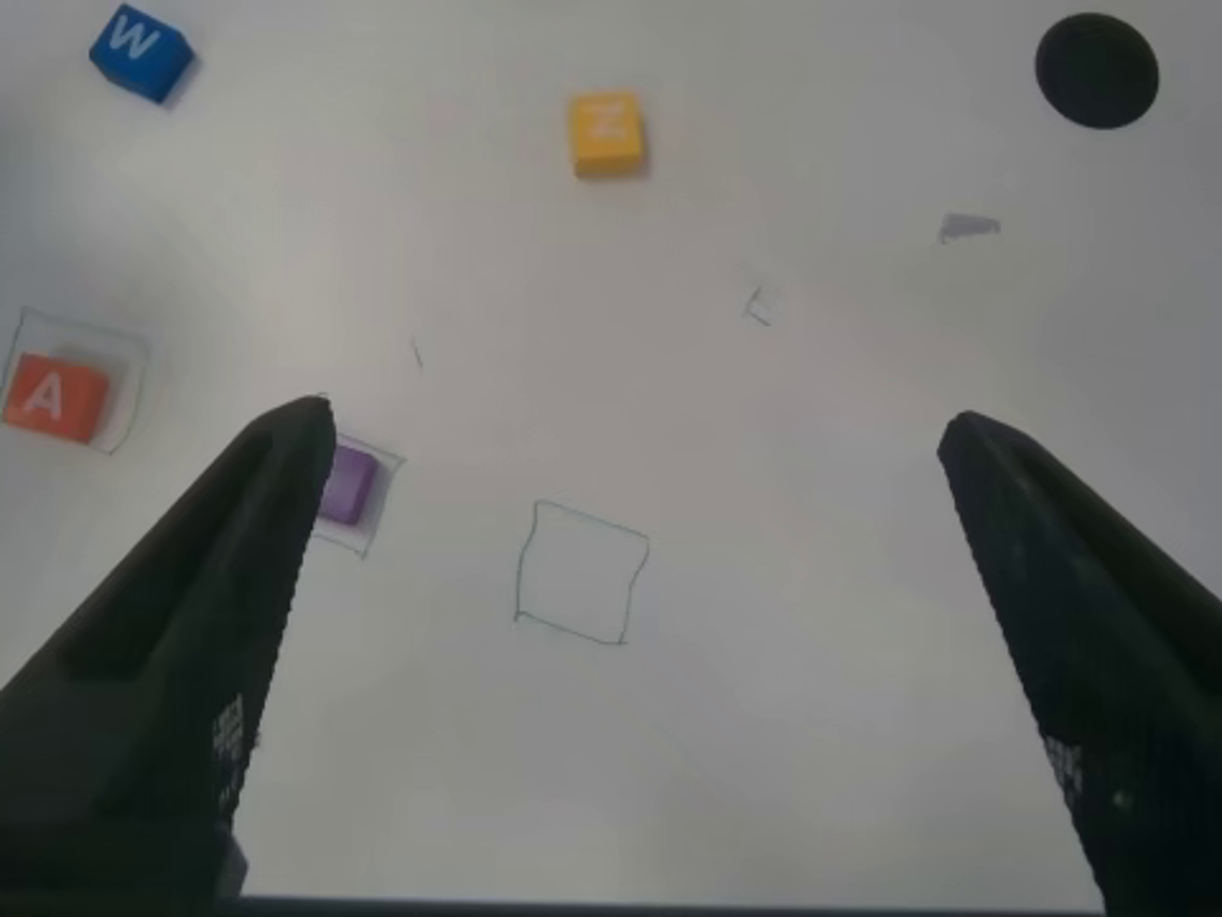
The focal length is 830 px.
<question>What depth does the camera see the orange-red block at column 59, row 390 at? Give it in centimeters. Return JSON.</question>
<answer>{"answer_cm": 32.8}</answer>
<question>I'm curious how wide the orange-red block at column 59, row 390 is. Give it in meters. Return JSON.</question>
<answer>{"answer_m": 0.035}</answer>
